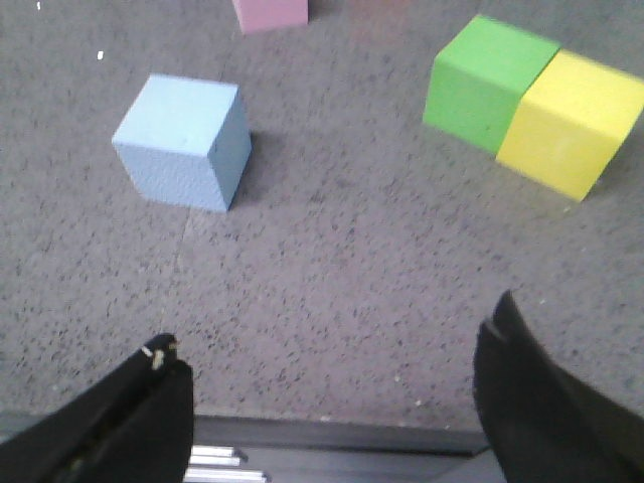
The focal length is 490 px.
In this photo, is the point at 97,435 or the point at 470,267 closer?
the point at 97,435

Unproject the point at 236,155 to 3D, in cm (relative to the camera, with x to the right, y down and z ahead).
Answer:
(-5.5, -4.9, 32.9)

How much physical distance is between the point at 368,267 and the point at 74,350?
6.89 inches

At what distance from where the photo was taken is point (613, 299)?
291 mm

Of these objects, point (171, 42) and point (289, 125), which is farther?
point (171, 42)

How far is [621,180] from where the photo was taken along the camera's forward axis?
0.339 m

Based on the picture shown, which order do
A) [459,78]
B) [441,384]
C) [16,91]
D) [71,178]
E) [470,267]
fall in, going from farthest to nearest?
[16,91], [71,178], [459,78], [470,267], [441,384]

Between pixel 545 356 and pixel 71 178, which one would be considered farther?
pixel 71 178

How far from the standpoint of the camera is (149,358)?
9.8 centimetres

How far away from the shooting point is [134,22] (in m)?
0.447

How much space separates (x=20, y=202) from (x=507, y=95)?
0.326 metres

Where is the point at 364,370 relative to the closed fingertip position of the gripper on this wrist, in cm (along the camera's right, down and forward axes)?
(2.2, 4.5, 15.3)

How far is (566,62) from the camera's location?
318 millimetres

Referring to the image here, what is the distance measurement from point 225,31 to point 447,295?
30.2 cm

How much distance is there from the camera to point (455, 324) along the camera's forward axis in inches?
11.15

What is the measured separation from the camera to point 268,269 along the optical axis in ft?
1.003

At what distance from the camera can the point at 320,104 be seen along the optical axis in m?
0.385

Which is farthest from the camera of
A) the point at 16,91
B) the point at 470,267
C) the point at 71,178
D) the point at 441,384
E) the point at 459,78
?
the point at 16,91

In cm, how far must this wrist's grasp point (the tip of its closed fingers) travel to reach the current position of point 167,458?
4.0

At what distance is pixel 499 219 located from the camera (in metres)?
0.322

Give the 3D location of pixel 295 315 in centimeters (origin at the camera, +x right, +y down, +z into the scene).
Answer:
(-1.4, 5.0, 28.8)

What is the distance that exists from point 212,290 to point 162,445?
0.660ft

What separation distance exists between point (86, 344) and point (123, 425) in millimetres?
223

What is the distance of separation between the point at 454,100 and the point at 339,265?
0.140 m

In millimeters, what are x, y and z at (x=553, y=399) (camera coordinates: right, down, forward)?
(38, 28, 81)

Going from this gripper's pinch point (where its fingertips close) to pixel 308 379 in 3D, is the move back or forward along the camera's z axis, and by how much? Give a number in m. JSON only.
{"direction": "forward", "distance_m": 0.151}

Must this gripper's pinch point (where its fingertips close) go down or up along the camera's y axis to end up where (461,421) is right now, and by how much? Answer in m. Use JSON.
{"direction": "down", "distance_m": 0.066}
